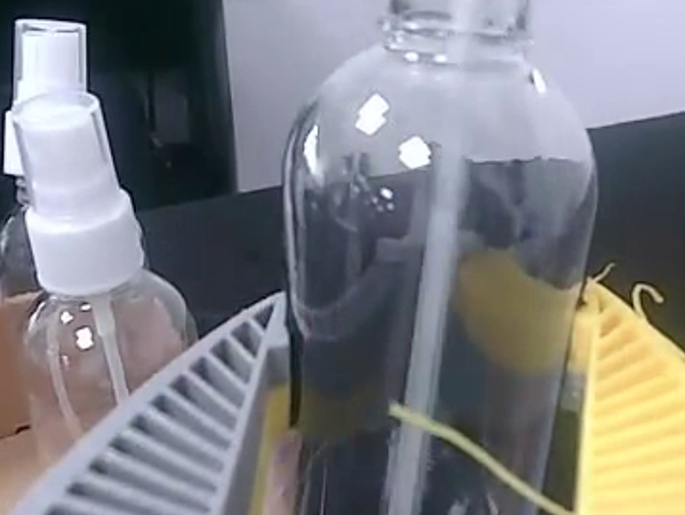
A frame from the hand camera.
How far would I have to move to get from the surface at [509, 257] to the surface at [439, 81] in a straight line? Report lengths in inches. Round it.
about 1 inch
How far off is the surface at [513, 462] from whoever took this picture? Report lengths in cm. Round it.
about 12 centimetres
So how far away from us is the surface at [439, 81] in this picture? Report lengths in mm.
about 104 millimetres
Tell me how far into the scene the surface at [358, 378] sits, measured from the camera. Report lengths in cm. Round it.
about 12 centimetres
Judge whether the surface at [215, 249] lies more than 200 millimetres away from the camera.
yep
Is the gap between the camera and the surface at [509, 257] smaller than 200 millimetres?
yep
